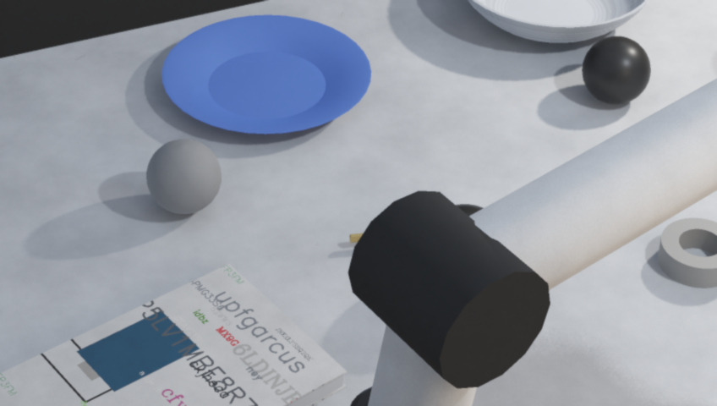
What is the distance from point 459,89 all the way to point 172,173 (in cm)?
29.2

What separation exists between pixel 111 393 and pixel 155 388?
2.9cm

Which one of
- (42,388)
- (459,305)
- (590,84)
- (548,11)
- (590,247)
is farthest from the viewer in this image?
(548,11)

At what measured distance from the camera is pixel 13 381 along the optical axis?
43.87 inches

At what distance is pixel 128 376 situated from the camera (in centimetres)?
112.0

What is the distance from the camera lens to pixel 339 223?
1.273 metres

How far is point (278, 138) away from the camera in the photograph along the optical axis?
1355 millimetres

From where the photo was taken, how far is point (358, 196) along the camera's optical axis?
129.9 centimetres

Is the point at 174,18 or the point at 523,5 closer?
the point at 523,5

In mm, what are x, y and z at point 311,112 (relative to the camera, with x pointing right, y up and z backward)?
(-38, 73, -1368)

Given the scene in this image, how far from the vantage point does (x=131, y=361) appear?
1131 mm

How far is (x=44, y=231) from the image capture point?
1.258 m

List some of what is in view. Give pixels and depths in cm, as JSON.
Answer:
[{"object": "plate", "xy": [266, 74], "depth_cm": 141.9}]

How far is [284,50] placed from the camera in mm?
1445

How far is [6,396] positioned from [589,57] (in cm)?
56.1

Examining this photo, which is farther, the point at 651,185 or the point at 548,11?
the point at 548,11

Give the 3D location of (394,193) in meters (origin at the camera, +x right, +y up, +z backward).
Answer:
(0.028, 0.008, -1.303)

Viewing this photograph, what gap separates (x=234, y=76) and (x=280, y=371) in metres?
0.366
